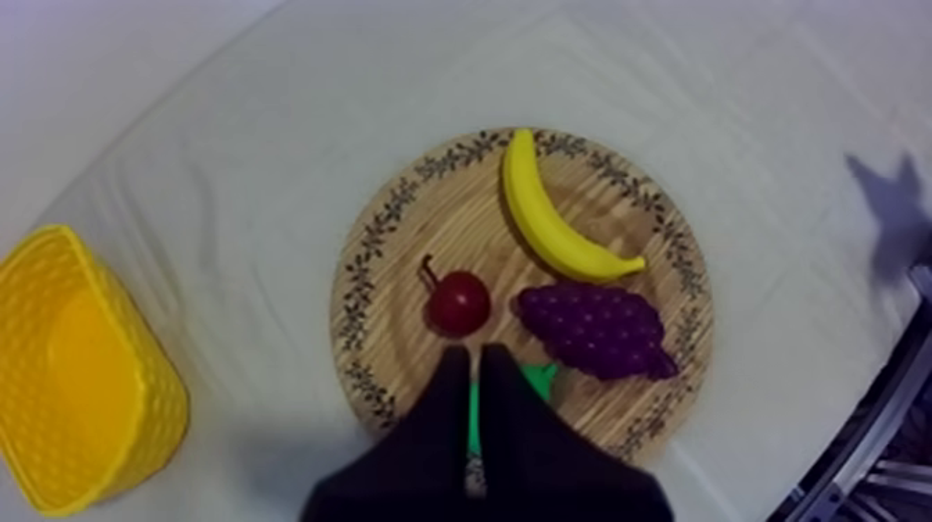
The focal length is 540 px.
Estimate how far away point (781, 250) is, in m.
0.46
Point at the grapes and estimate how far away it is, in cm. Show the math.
Pixel: (597, 326)
Opposite edges: (520, 321), (662, 341)
Apparent size = sqrt((662 - 520)^2 + (341 - 321)^2) = 143 px
True size ≈ 11.6 cm
Depth = focal length * true size / apparent size = 540 * 11.6 / 143 = 43.8 cm
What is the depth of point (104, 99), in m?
0.47
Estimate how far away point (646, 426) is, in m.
0.42
